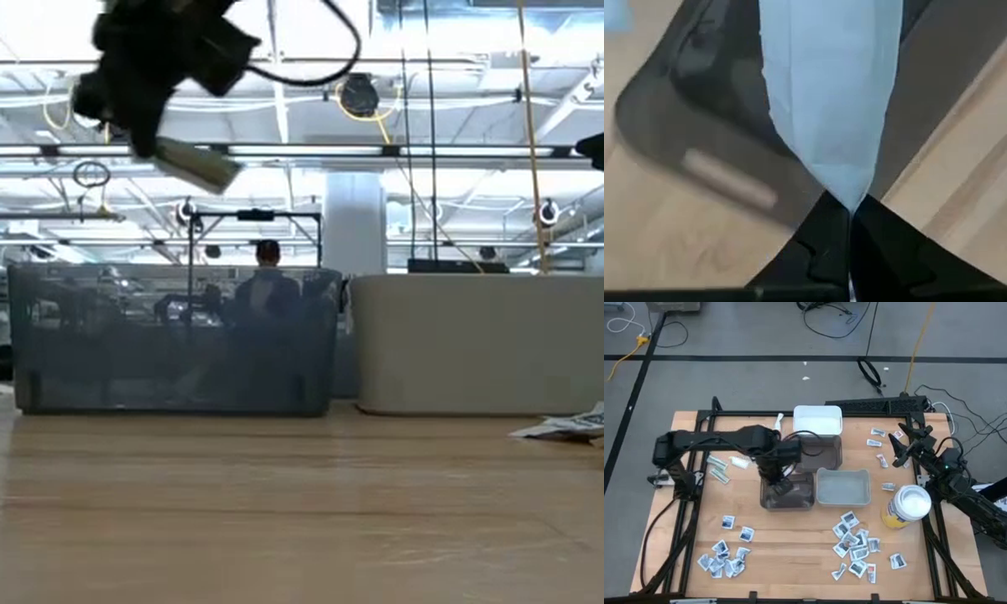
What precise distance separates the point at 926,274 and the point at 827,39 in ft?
0.185

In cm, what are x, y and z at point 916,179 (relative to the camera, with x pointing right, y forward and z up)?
(8.6, 30.8, -2.2)

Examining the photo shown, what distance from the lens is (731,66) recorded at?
0.828ft

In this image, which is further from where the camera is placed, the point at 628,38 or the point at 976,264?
the point at 976,264

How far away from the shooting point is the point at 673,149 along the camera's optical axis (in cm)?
26.9

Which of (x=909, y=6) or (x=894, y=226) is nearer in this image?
(x=894, y=226)

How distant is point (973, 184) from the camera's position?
31.8cm

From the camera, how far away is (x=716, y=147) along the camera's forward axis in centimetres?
27.3

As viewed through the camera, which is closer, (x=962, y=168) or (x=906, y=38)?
(x=906, y=38)

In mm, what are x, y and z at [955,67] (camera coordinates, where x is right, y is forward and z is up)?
(106, 276, 59)

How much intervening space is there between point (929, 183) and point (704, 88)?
0.607 ft

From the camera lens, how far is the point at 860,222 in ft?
0.281

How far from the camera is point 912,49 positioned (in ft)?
0.868

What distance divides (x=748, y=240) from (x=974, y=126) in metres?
0.194

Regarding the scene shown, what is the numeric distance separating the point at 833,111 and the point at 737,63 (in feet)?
0.560

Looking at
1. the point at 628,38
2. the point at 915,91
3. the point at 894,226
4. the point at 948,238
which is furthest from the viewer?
the point at 948,238

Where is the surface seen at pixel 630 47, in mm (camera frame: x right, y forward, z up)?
(-108, 239, 64)

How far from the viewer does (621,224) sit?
28.6 centimetres

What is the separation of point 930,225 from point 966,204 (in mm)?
34

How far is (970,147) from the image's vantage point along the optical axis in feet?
1.000

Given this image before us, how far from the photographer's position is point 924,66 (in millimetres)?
272

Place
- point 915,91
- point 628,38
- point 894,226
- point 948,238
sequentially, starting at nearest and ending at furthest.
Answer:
point 894,226 < point 628,38 < point 915,91 < point 948,238

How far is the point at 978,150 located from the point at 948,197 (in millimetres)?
45
